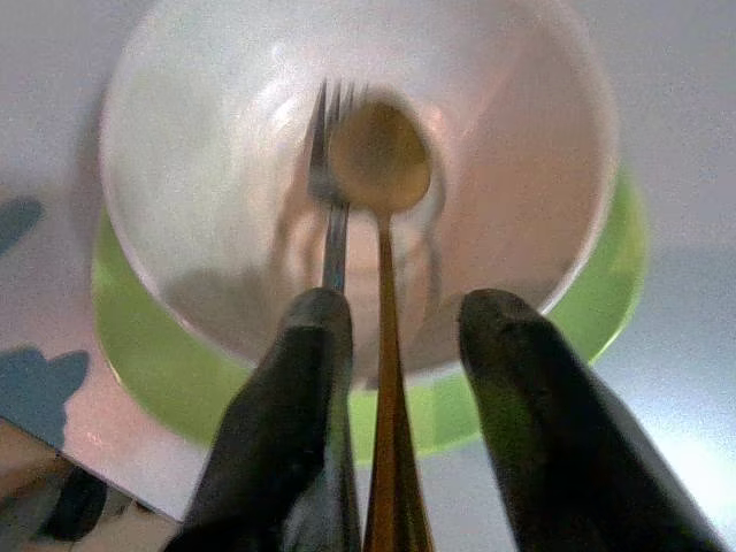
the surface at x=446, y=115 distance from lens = 174 millimetres.
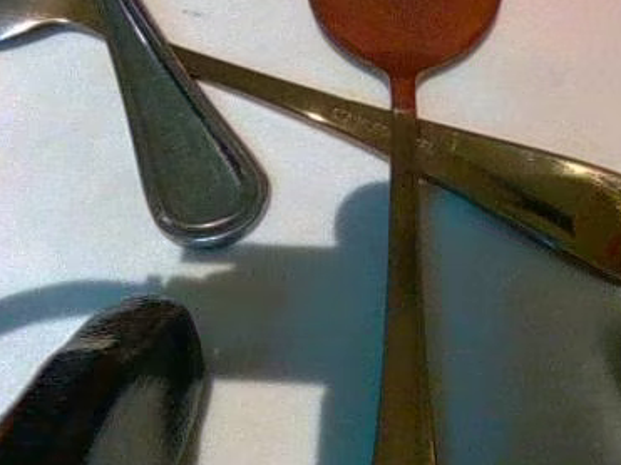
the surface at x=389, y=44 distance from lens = 129 millimetres.
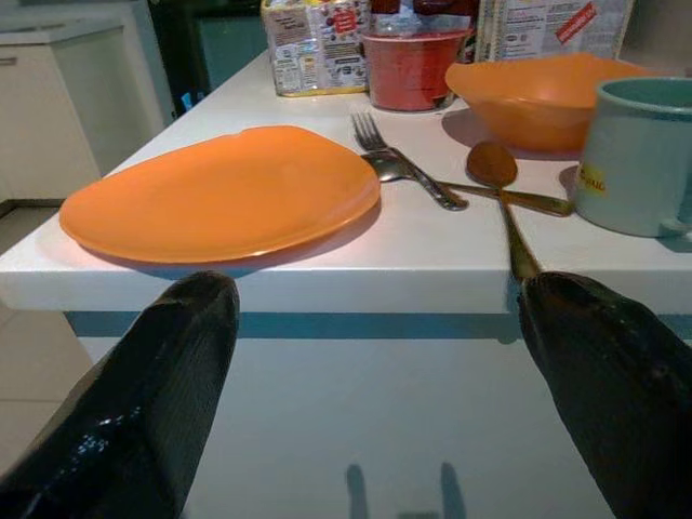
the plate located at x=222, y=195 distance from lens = 339 millimetres.
